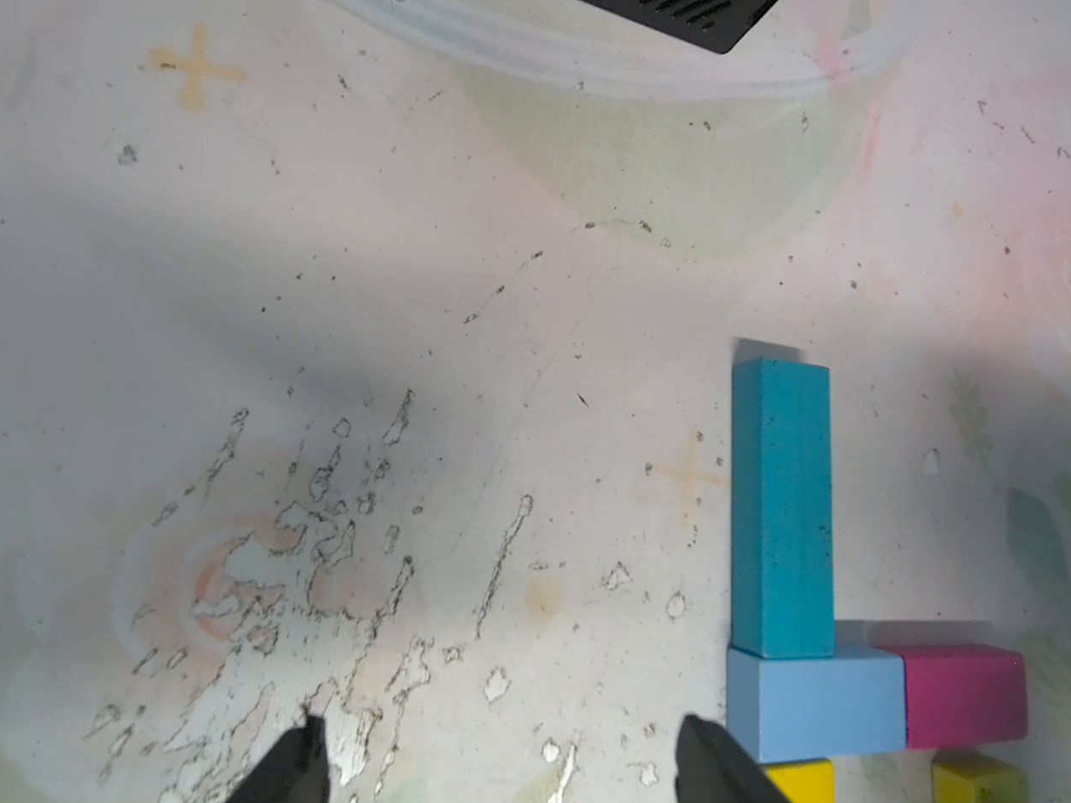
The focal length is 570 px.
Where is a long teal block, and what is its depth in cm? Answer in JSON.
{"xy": [783, 590], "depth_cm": 17.8}
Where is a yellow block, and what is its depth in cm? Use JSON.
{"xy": [981, 788], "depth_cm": 19.3}
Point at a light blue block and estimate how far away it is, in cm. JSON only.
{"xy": [805, 707], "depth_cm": 17.5}
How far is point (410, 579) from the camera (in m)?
0.160
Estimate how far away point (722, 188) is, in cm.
20.5
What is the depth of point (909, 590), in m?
0.212
